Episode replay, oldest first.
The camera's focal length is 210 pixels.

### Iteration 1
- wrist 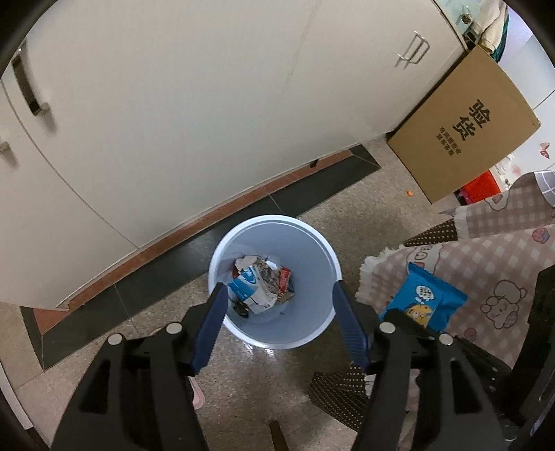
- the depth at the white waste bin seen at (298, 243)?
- 458 millimetres
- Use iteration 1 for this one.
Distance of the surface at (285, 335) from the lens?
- 383 millimetres
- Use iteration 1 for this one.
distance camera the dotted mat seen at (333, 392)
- 402 millimetres

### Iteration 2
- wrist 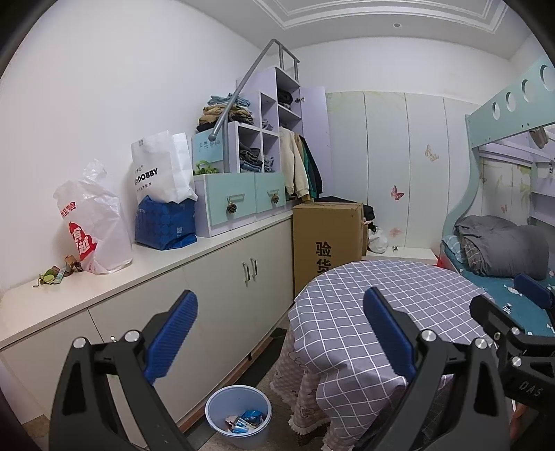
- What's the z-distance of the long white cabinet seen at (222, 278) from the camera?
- 890 millimetres
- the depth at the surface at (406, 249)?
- 1659 millimetres
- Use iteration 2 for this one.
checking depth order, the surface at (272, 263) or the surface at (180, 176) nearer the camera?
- The surface at (180, 176)
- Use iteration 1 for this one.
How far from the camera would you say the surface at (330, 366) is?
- 578 millimetres
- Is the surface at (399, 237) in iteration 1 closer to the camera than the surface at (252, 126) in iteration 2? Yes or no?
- Yes
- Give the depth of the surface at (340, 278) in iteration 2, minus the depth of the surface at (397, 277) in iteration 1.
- 342 millimetres
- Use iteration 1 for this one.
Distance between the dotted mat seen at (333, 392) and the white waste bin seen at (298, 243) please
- 381 millimetres
